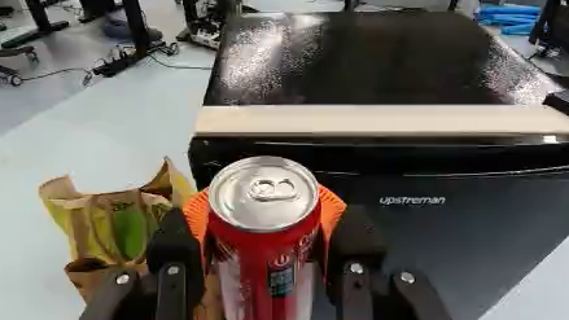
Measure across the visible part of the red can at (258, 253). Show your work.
Real size ≈ 4.6 cm
Endpoints: (217, 253), (309, 253)
Size in the image = 309 − 217 = 92 px
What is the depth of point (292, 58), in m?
0.460
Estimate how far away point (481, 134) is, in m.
0.326
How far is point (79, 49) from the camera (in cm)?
245.3
